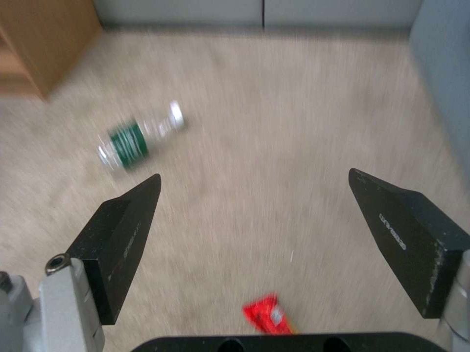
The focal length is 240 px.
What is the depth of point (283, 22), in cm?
69.8
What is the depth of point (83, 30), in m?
0.730
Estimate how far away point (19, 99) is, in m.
0.619
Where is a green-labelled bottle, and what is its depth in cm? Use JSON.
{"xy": [132, 144], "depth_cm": 45.7}
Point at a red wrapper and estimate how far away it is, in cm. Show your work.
Pixel: (267, 316)
Endpoints: (254, 326), (284, 311)
Span in pixels = sqrt((284 - 254)^2 + (326 - 311)^2) = 34 px
True span: about 4.5 cm
Distance from the camera = focal length * true span / span in pixels = 240 * 4.5 / 34 = 31.8 cm
